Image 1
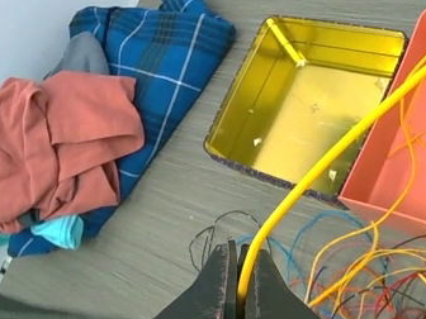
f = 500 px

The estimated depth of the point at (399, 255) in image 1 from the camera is 42.5 centimeters.
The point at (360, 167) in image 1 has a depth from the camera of 42.7 centimeters.
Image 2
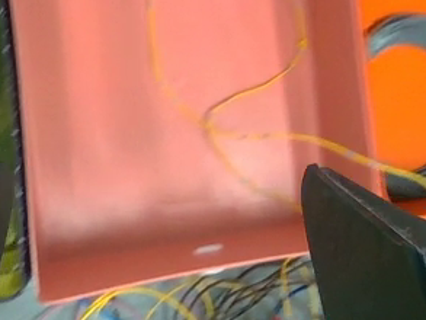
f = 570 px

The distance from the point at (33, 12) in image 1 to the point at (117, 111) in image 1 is 25.3 centimeters.
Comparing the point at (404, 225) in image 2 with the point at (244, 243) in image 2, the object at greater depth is the point at (244, 243) in image 2.
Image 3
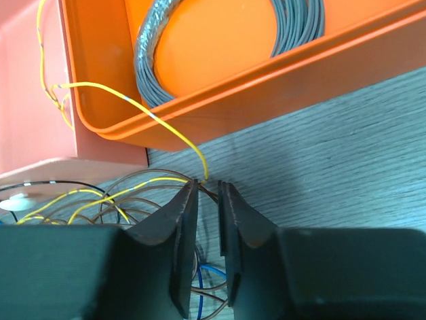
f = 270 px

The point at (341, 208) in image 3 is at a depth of 13.0 centimeters.
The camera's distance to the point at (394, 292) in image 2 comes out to 9.5 centimeters.
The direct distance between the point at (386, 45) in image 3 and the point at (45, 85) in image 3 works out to 26.2 centimeters.
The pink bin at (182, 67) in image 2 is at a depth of 34.0 centimeters.
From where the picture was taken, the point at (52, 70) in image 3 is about 23.9 centimeters away.
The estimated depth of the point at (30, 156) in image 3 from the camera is 23.9 centimeters.
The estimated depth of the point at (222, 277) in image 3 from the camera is 15.1 centimeters.
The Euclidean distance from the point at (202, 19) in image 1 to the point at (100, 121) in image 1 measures 17.2 centimeters.
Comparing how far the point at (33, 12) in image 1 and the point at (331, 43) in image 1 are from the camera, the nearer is the point at (331, 43) in image 1.
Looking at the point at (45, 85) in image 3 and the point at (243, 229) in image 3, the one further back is the point at (45, 85) in image 3.
